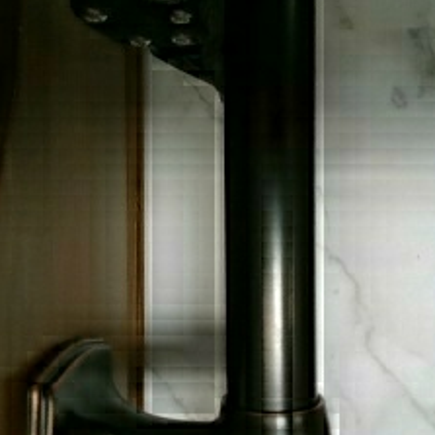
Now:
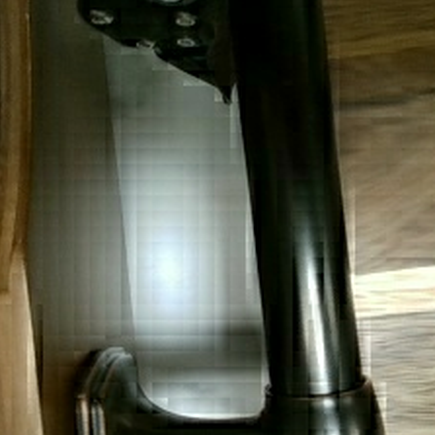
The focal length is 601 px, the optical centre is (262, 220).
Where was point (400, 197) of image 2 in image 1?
out of view
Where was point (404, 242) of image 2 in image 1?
out of view
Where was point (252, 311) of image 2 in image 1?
out of view
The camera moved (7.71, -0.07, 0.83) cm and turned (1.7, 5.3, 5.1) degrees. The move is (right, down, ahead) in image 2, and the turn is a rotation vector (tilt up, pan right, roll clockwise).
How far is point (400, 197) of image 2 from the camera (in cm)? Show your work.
Same point in image 1: out of view, so can't triangulate
Depth by eye ≈ 20.1 cm
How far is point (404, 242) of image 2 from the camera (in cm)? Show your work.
Same point in image 1: out of view, so can't triangulate
Depth by eye ≈ 20.1 cm
